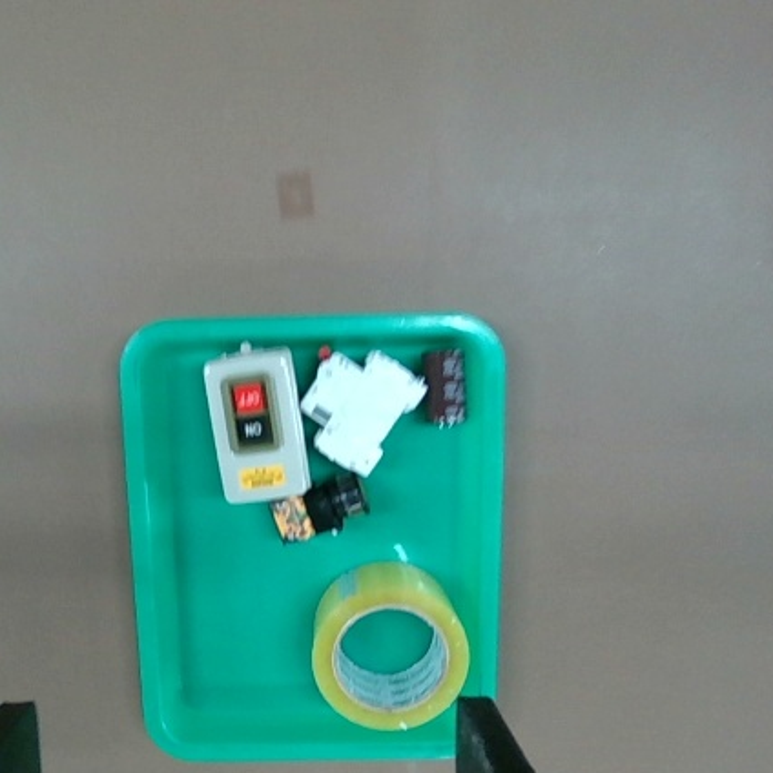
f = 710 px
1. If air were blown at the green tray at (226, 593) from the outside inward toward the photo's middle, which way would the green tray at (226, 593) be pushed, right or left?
right
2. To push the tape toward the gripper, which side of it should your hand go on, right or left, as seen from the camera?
right
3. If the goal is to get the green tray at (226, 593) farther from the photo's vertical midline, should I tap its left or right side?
right
